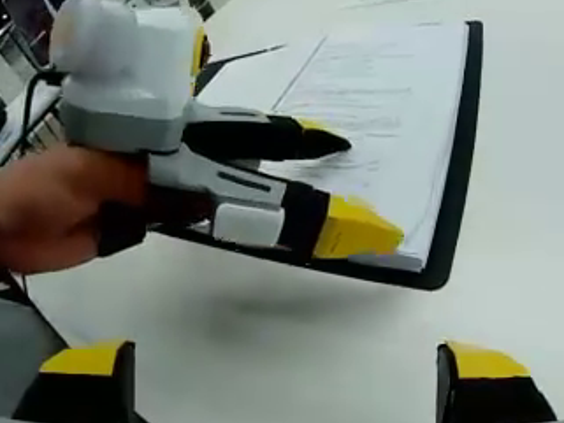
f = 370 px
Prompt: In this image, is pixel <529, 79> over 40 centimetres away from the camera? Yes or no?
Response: no

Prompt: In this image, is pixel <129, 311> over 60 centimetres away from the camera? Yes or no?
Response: no

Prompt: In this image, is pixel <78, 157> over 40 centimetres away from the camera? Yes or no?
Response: no

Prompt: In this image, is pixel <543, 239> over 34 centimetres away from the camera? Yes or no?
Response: no

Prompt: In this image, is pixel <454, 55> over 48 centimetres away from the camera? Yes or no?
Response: no

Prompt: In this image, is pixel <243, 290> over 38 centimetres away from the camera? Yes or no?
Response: no

